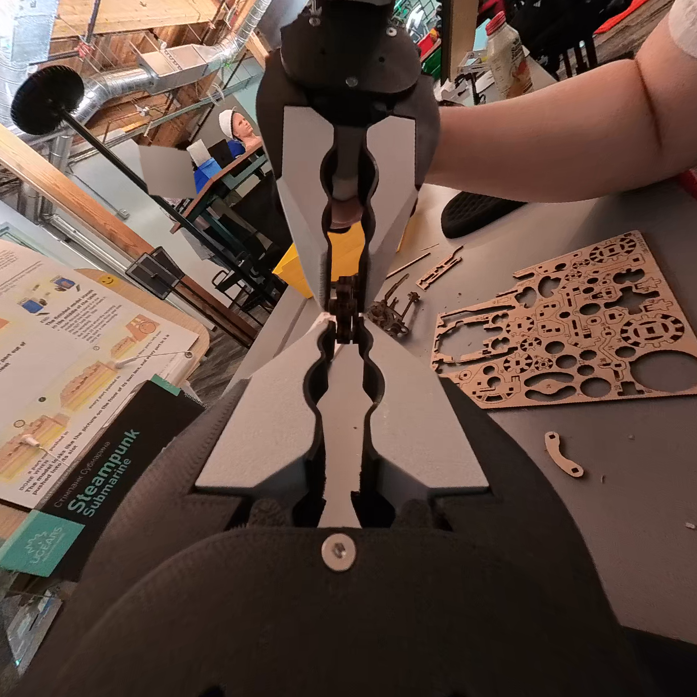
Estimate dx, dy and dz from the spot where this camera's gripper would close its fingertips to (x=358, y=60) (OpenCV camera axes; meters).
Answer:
(0.006, -0.133, -0.003)

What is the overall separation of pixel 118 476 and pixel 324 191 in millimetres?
359

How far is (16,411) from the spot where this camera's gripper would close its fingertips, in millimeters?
455

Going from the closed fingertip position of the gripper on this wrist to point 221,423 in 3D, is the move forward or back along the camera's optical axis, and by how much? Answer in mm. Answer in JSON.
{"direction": "back", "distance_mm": 73}

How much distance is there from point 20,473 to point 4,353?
0.155 meters

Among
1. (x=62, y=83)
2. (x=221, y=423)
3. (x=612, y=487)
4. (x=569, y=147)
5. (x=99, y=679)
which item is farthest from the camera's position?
(x=62, y=83)

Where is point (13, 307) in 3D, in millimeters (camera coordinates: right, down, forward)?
(-453, -56, 395)

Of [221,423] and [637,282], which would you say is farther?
[637,282]

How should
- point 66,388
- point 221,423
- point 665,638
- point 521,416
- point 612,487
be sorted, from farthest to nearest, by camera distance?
point 66,388 → point 521,416 → point 612,487 → point 665,638 → point 221,423

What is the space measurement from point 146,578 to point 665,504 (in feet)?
0.730

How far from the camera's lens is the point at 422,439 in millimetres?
75

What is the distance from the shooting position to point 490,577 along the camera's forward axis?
47 millimetres

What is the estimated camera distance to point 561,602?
4.7 centimetres

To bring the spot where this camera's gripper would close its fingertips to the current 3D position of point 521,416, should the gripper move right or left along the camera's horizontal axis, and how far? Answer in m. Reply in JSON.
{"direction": "right", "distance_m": 0.131}

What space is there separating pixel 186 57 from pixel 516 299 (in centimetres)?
609.2

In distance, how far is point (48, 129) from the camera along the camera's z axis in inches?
62.74

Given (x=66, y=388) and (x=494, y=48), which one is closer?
(x=66, y=388)

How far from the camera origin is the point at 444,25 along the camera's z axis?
91.3cm

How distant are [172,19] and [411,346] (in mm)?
6049

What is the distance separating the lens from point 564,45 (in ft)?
4.927

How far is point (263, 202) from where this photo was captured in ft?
3.864

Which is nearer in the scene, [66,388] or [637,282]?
[637,282]

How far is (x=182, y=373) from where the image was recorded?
0.451 metres

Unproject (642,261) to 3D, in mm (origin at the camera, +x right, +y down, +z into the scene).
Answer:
(234, -69, 233)

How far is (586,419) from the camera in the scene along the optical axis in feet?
0.635

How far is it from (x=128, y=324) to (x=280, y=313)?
0.375m

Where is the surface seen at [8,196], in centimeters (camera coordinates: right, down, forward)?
(-385.9, -172.8, 331.9)
